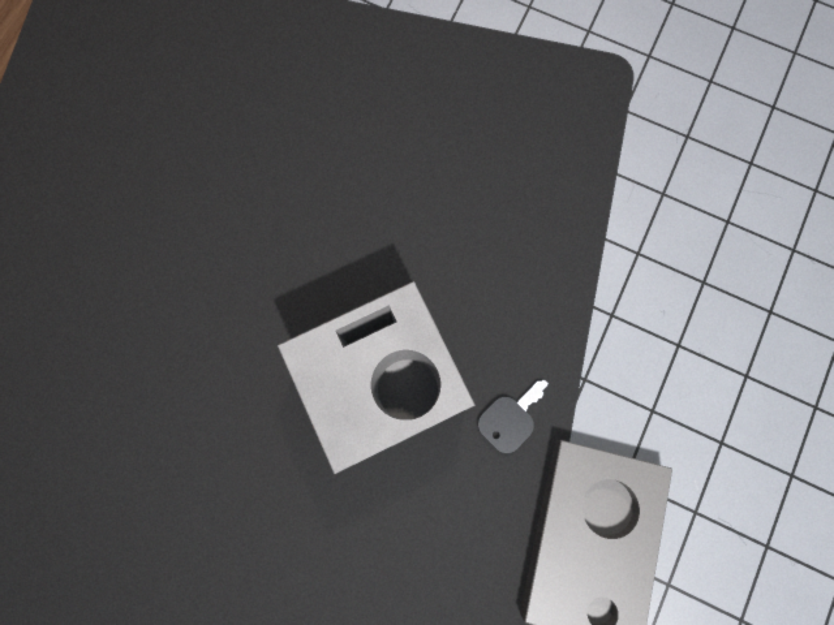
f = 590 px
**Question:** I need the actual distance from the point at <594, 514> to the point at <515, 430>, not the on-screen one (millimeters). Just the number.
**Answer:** 57

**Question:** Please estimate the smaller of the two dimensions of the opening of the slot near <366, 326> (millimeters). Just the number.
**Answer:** 9

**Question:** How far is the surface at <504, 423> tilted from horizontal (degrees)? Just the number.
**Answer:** 1

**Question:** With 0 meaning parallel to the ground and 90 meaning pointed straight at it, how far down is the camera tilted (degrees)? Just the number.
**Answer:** 80

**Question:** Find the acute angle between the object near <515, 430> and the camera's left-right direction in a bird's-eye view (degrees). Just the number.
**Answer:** 45

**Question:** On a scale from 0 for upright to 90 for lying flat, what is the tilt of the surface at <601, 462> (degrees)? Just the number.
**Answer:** 90

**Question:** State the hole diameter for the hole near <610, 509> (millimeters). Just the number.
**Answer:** 28

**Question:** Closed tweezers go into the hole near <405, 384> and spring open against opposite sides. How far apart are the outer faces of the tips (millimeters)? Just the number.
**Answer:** 31

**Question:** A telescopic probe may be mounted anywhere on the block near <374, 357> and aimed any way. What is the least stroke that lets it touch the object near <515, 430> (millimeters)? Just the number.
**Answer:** 9

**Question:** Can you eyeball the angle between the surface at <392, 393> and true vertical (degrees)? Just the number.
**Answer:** 90

